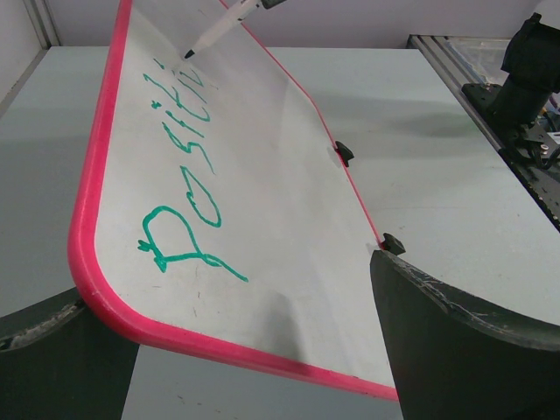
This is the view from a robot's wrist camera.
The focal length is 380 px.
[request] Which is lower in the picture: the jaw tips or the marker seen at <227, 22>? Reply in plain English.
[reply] The jaw tips are lower in the picture.
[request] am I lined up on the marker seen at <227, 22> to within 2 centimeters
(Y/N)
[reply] N.
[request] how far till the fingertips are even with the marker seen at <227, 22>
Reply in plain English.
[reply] The axial distance from the jaws to the marker seen at <227, 22> is 156 millimeters.
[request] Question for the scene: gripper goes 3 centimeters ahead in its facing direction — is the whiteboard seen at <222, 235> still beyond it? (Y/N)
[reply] N.
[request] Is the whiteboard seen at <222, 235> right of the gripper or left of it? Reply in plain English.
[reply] Relative to the gripper, the whiteboard seen at <222, 235> is on the left.
